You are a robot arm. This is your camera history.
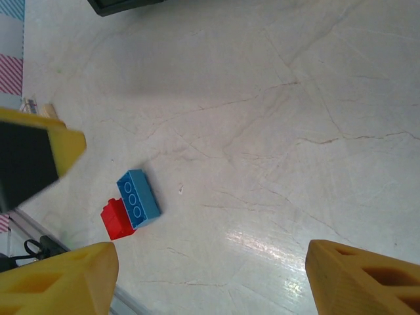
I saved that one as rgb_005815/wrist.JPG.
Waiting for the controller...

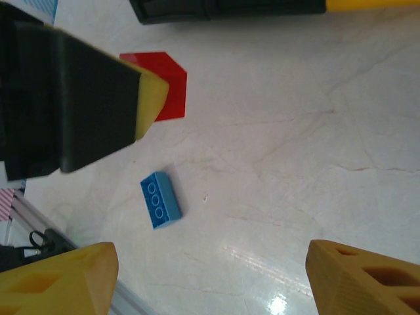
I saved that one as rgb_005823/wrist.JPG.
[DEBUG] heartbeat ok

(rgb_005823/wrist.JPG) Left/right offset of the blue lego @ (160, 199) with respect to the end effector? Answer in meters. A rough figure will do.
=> 0.06 to the left
